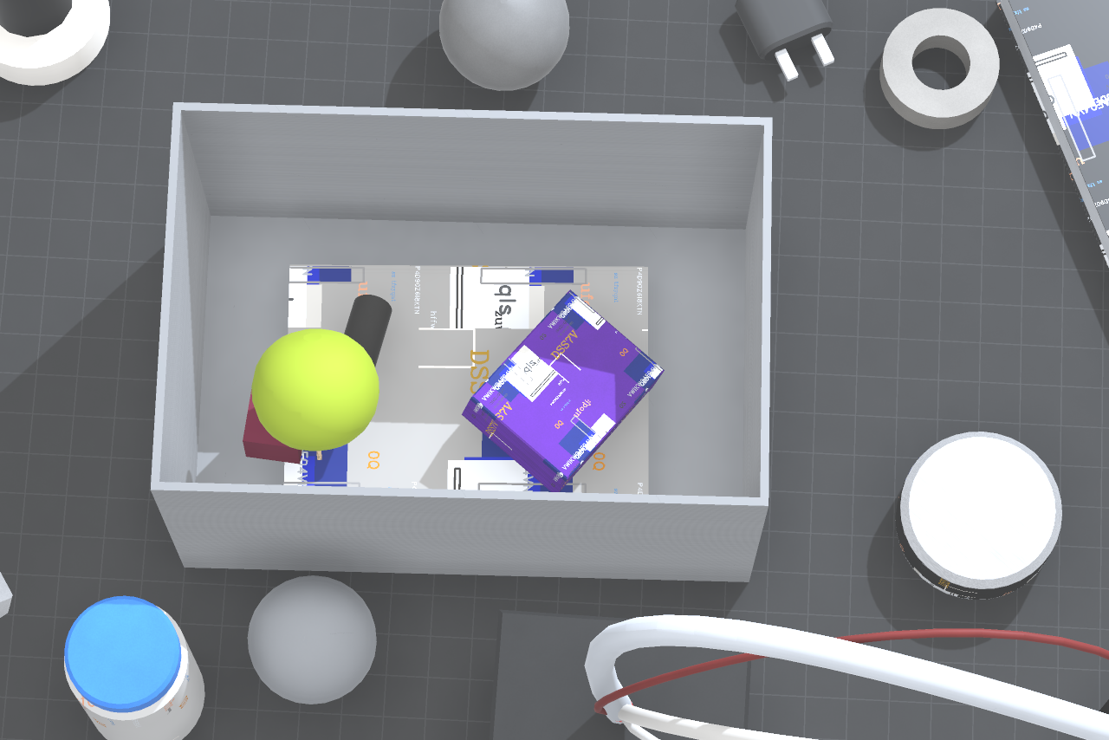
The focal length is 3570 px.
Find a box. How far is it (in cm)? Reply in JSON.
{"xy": [562, 392], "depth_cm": 186.5}
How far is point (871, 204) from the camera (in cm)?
195.2
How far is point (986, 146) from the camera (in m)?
1.962
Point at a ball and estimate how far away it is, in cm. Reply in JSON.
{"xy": [504, 40], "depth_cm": 190.8}
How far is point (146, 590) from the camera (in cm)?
189.1
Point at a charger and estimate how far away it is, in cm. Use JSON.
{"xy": [786, 29], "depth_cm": 195.5}
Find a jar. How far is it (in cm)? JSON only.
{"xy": [133, 671], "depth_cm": 175.8}
